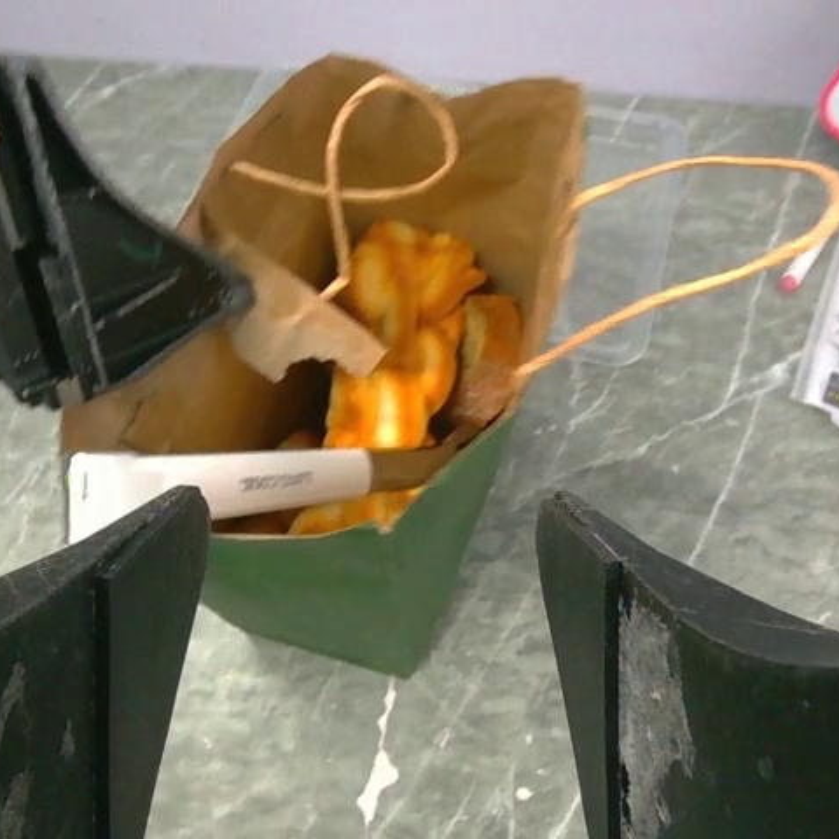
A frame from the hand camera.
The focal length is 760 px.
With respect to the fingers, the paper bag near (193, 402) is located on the left.
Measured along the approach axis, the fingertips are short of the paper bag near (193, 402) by 0.117 meters.
